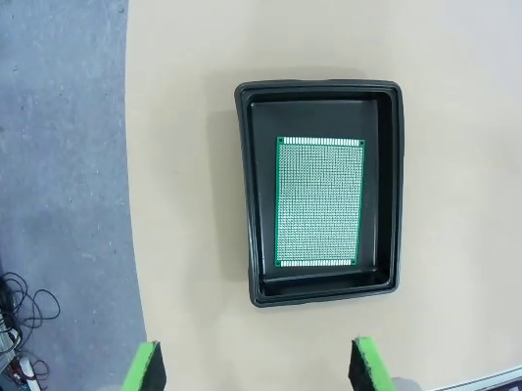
the green board located at column 318, row 170 measured length (inches)	4.7
the black tray located at column 361, row 109 distance from lens (inches)	11.4
true width of the green board located at column 318, row 170 (inches)	3.1
